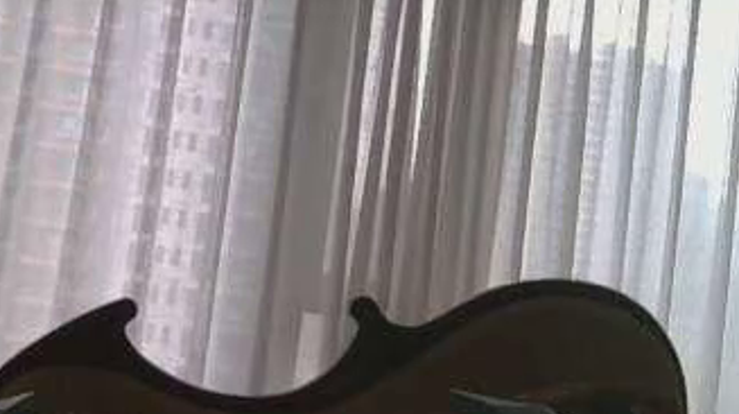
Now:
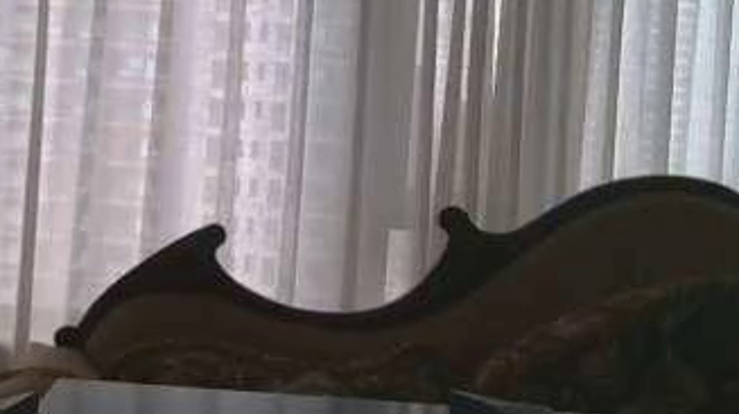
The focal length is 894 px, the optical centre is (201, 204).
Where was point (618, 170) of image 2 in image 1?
[525, 271]
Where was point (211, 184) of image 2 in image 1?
[132, 251]
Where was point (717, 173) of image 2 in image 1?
[617, 280]
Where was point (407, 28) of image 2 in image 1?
[332, 117]
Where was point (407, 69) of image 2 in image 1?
[330, 156]
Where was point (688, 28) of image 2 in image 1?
[595, 138]
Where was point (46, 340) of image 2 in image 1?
out of view
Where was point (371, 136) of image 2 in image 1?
[290, 220]
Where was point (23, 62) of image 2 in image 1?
out of view
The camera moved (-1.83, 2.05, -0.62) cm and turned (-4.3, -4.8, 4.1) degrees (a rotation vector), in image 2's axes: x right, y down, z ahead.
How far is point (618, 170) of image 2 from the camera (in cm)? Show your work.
Match in image 1: (525, 271)
Lens distortion: small
With the camera's turn undone = (525, 271) rotated by (4.3, 4.8, -4.1) degrees = (614, 178)
Disparity in y = 178 − 170 = 8 px, too small to triangulate
Estimated depth ≈ 261.4 cm
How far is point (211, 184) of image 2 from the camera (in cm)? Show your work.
Match in image 1: (132, 251)
Lens distortion: small
With the camera's turn undone = (132, 251) rotated by (4.3, 4.8, -4.1) degrees = (208, 186)
Disparity in x = 208 − 211 = -3 px, too small to triangulate
Estimated depth ≈ 262.8 cm
